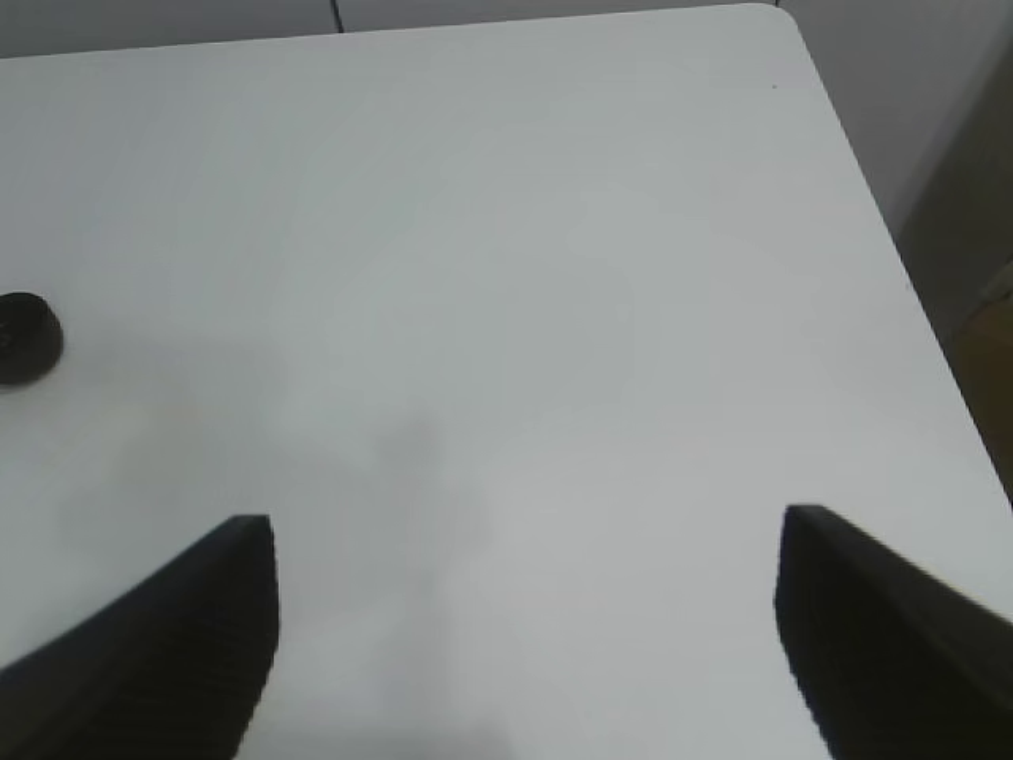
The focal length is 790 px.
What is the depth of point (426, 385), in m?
0.420
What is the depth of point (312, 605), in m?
0.349
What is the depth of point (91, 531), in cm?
36.8
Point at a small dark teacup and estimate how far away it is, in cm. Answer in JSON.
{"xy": [26, 339], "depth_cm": 41.0}
